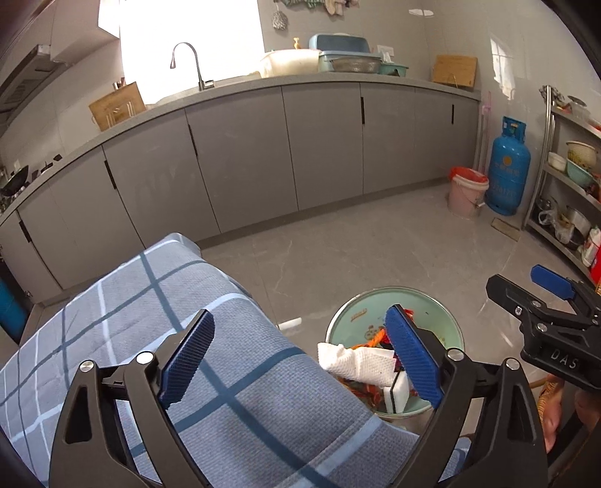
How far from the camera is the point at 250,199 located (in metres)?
1.104

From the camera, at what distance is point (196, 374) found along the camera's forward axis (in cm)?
18.6

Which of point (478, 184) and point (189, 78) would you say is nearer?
point (478, 184)

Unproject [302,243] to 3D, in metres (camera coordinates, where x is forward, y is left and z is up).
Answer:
(1.135, -0.026, 0.014)

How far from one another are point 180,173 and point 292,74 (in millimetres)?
660

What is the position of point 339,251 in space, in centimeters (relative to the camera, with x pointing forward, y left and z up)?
(106.1, -19.4, -2.5)

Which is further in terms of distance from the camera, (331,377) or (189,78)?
(189,78)

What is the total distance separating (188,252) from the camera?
363 mm

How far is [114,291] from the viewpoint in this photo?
11.32 inches

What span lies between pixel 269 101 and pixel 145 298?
920 millimetres

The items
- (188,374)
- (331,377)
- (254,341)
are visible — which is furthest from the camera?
(254,341)

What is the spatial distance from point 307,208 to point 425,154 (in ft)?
2.917

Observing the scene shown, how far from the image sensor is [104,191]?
0.788m

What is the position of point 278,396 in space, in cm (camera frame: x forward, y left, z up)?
(16.7, 1.7, -12.7)

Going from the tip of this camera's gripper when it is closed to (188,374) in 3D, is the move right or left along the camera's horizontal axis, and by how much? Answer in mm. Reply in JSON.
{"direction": "left", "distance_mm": 44}

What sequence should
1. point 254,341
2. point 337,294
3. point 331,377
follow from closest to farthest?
point 331,377, point 254,341, point 337,294

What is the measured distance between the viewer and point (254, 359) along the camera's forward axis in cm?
19.7

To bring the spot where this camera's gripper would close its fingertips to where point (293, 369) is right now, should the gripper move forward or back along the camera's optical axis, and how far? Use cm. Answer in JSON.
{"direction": "forward", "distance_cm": 5.7}

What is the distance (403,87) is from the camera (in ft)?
3.180

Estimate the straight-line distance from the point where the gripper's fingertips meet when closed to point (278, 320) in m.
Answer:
0.723

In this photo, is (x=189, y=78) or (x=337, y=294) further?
(x=189, y=78)

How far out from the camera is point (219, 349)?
20.9 cm

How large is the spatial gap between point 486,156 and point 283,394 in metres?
2.023

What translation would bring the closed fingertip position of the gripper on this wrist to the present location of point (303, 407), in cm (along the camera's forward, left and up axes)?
(2.6, -0.5, -9.7)

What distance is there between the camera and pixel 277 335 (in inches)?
8.95

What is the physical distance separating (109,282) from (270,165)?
0.884 meters

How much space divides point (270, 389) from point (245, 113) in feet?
3.266
